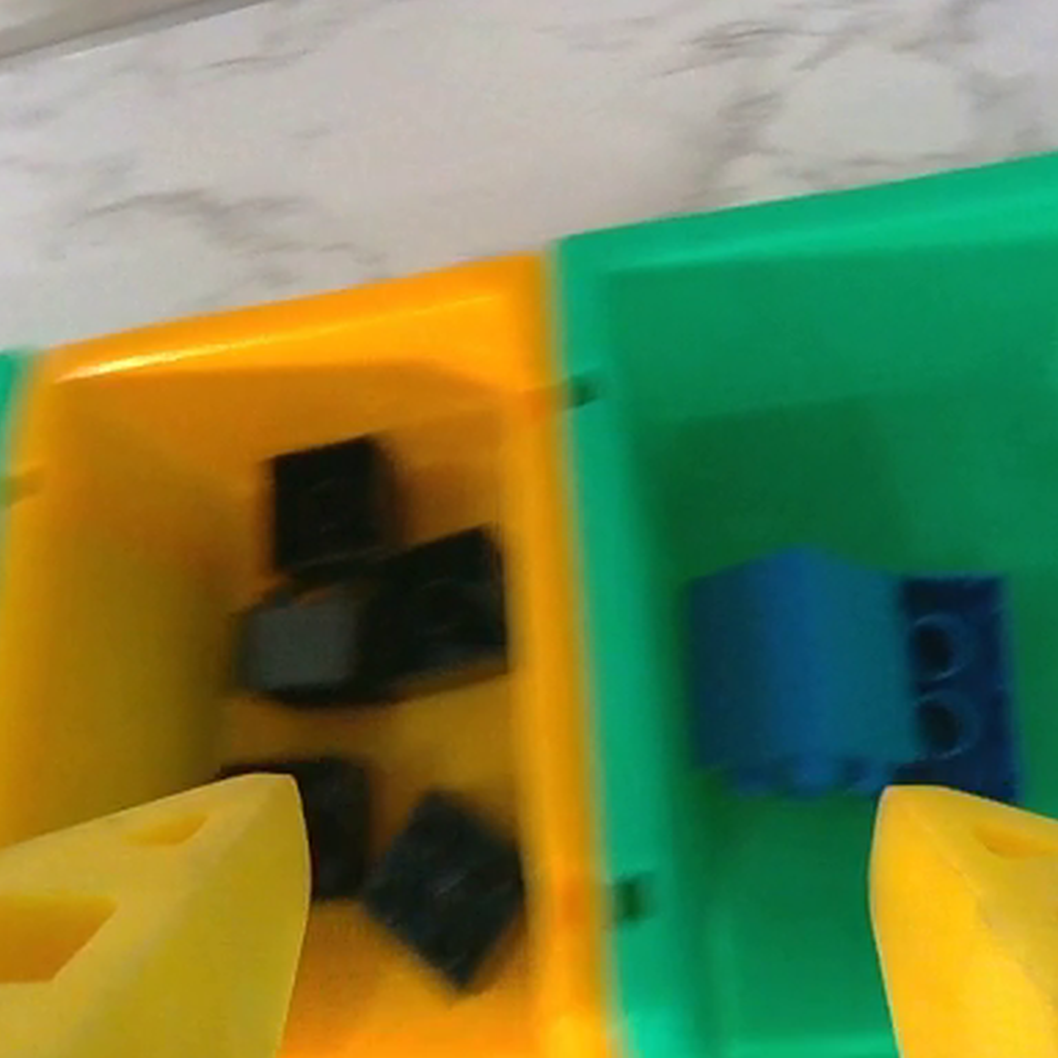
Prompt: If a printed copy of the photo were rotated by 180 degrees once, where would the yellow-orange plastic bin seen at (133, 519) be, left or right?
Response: right

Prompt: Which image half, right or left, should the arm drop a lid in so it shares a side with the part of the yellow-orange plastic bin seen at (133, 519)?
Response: left

